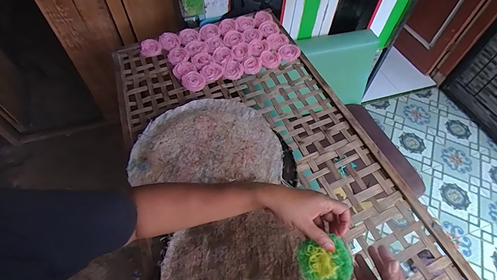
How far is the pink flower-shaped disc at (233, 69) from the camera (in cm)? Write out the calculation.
Edge pixels: (224, 70), (243, 70)
Physical size ~ 6.5 cm
Size in the image = 243 - 224 = 19 px
Focal length ~ 270 px
Distance = focal length * physical size / size in the image = 270 * 6.5 / 19 = 92.4 cm
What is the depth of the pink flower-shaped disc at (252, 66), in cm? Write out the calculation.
Edge pixels: (241, 63), (261, 64)
Physical size ~ 6.7 cm
Size in the image = sqrt((261 - 241)**2 + (64 - 63)**2) = 20 px
Distance = focal length * physical size / size in the image = 270 * 6.7 / 20 = 90.5 cm
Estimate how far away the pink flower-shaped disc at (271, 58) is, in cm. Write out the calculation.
Edge pixels: (259, 59), (281, 59)
Physical size ~ 7.3 cm
Size in the image = 281 - 259 = 22 px
Distance = focal length * physical size / size in the image = 270 * 7.3 / 22 = 89.6 cm
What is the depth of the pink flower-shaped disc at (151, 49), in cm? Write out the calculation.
Edge pixels: (140, 48), (162, 48)
Physical size ~ 7.7 cm
Size in the image = 162 - 140 = 22 px
Distance = focal length * physical size / size in the image = 270 * 7.7 / 22 = 94.5 cm
